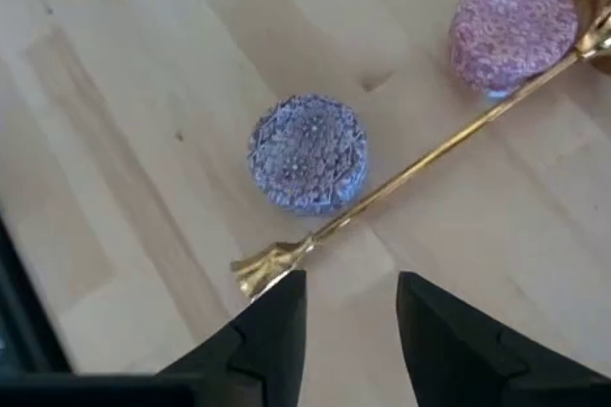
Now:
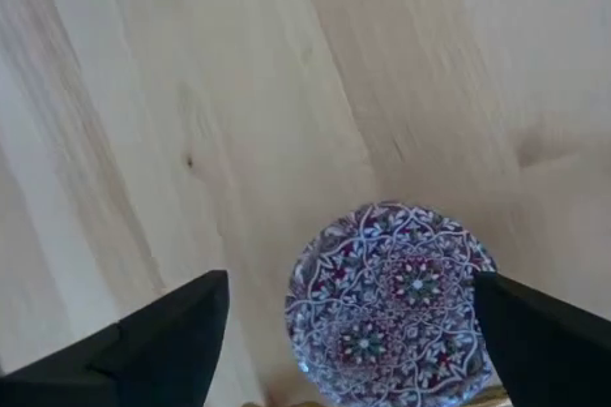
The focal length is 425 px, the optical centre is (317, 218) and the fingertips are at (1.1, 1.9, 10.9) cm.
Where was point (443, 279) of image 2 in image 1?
[326, 121]
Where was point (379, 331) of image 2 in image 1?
[301, 159]
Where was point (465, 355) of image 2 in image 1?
[347, 155]
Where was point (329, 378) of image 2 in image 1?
[280, 190]
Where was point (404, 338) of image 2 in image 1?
[314, 158]
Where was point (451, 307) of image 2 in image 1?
[333, 133]
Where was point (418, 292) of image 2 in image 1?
[315, 132]
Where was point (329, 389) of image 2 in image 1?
[281, 196]
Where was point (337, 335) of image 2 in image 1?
[279, 166]
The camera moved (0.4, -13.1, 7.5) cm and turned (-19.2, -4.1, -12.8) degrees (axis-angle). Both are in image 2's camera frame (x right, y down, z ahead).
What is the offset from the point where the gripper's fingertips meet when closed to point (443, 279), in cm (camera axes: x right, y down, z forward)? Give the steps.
In image 1: (326, 121)
Lens distortion: small
Without the rotation = (326, 121) rotated by (19.2, 4.1, 12.8) degrees = (402, -39)
Disparity in y = -39 - 279 = -318 px
Pixels from centre = -39 - 218 = -257 px
Depth = (focal length × move down - pixels from centre × move ahead) / disparity = (425 × (-13.1) - (-257) × 7.5) / (-318) = (-5567.5 - (-1927.5)) / (-318) = -3640 / (-318) = 11.4 cm
Right of the camera = (x - centre x) × depth / focal length = (443 - 317) × 11.4 / 425 = 3.4 cm
Down from the camera = (y - centre y) × depth / focal length = (279 - 218) × 11.4 / 425 = 1.6 cm
Offset = (right, down, depth) - fingertips = (3.4, 1.6, 11.4) - (1.1, 1.9, 10.9) = (2.3, -0.3, 0.5) cm
Between the fingers? maybe
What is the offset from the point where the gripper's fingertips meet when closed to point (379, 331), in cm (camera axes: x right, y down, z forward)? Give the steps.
In image 1: (301, 159)
Lens distortion: small
Without the rotation = (301, 159) rotated by (19.2, 4.1, 12.8) degrees = (364, 3)
Disparity in y = 3 - 331 = -328 px
Pixels from centre = 3 - 218 = -215 px
Depth = (focal length × move down - pixels from centre × move ahead) / disparity = (425 × (-13.1) - (-215) × 7.5) / (-328) = (-5567.5 - (-1612.5)) / (-328) = -3955 / (-328) = 12.1 cm
Right of the camera = (x - centre x) × depth / focal length = (379 - 317) × 12.1 / 425 = 1.8 cm
Down from the camera = (y - centre y) × depth / focal length = (331 - 218) × 12.1 / 425 = 3.2 cm
Offset = (right, down, depth) - fingertips = (1.8, 3.2, 12.1) - (1.1, 1.9, 10.9) = (0.7, 1.3, 1.2) cm
Between the fingers? maybe
